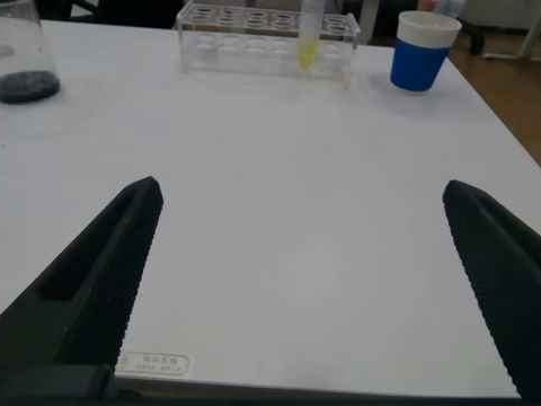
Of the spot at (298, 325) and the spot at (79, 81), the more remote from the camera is the spot at (79, 81).
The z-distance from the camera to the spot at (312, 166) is 0.37 m.
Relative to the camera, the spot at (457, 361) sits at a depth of 0.23 m.
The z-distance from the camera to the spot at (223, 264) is 0.28 m.
